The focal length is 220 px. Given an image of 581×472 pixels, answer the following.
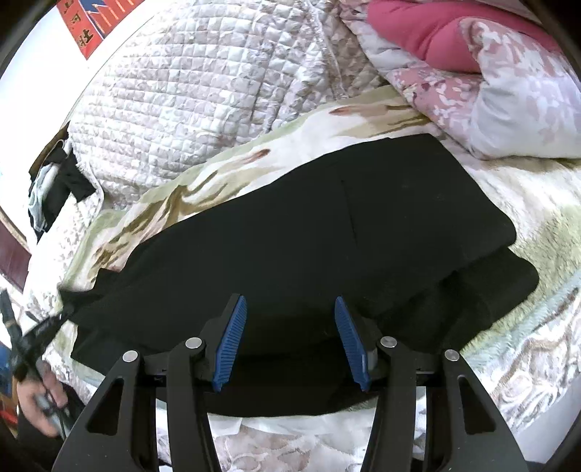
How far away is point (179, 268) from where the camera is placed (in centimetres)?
20.5

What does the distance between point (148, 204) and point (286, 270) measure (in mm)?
470

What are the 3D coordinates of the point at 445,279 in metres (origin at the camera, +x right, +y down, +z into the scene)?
(0.084, 0.020, 0.098)

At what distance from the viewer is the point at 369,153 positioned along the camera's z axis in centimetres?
17.6

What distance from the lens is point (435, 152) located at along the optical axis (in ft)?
0.47

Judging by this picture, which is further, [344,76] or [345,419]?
[344,76]

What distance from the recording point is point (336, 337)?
0.12m

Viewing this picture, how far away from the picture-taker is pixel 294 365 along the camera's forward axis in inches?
4.71

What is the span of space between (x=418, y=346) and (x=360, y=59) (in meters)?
0.51

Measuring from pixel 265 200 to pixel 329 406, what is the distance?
0.17 meters

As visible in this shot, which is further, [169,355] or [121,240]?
[121,240]

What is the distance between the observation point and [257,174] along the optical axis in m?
0.30

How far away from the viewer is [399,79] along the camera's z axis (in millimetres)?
279

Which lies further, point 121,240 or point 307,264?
point 121,240

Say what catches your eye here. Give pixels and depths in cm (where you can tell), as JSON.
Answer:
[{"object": "floral blanket", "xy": [548, 345]}, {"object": "black pants", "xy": [291, 232], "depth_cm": 17.0}]

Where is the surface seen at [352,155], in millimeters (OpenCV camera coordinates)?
(57, -80, 186)

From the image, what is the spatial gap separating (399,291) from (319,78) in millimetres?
453

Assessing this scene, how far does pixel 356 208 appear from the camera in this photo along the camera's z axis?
153mm
